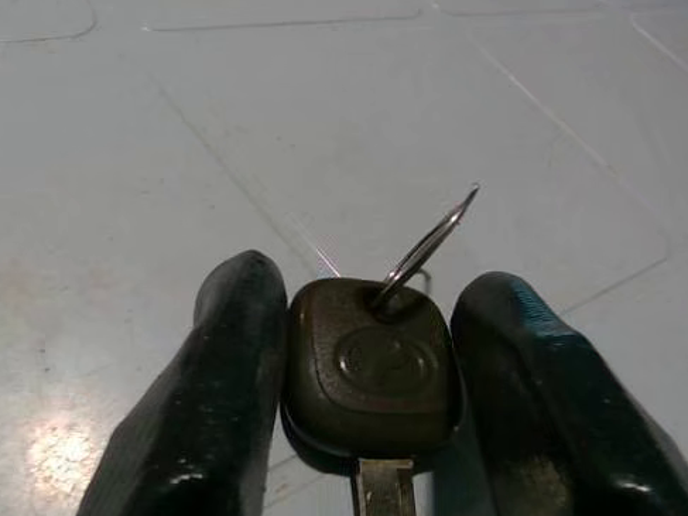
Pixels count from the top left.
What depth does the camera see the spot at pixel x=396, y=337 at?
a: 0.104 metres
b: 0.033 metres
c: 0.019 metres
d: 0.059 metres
a
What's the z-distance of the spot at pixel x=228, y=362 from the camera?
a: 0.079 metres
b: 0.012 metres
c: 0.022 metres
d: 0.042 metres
a
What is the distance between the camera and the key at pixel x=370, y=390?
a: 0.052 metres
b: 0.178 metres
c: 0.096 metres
c
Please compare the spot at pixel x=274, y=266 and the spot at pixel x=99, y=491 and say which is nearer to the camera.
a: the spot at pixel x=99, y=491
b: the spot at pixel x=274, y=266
a
